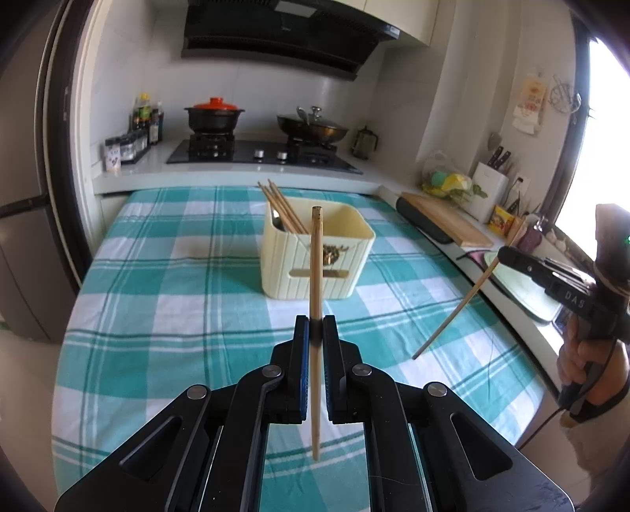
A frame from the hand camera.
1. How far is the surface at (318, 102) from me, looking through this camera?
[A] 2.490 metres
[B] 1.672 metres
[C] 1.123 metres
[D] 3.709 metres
C
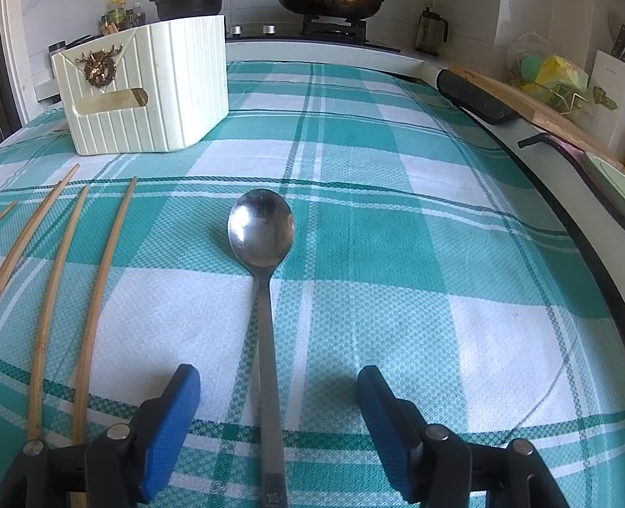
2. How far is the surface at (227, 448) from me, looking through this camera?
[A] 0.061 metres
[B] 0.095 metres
B
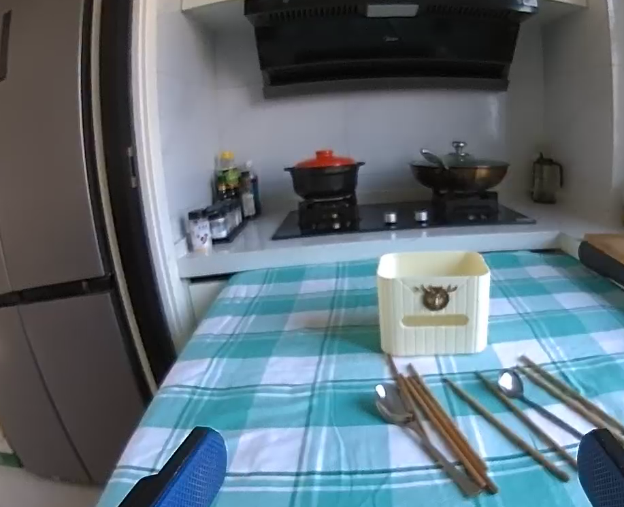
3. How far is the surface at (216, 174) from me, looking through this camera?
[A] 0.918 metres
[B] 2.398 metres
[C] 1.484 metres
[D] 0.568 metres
C
